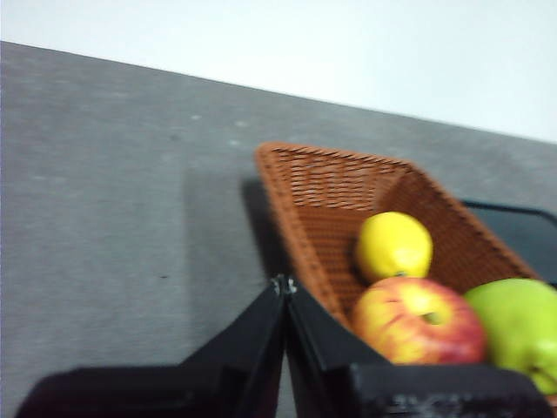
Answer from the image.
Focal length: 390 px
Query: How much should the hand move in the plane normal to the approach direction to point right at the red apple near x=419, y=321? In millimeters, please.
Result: 71 millimeters to the right / 57 millimeters down
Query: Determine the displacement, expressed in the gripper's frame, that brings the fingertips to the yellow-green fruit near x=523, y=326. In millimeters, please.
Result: 134 millimeters to the right / 68 millimeters down / 71 millimeters forward
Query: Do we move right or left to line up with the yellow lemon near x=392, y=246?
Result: Right
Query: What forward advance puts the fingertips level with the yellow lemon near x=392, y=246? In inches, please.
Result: About 6.1 inches
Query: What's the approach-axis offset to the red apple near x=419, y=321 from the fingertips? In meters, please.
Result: About 0.060 meters
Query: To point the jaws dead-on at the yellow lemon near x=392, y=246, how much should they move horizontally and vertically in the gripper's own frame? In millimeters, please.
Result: 81 millimeters to the right / 59 millimeters down
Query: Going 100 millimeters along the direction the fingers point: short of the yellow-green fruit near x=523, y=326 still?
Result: No
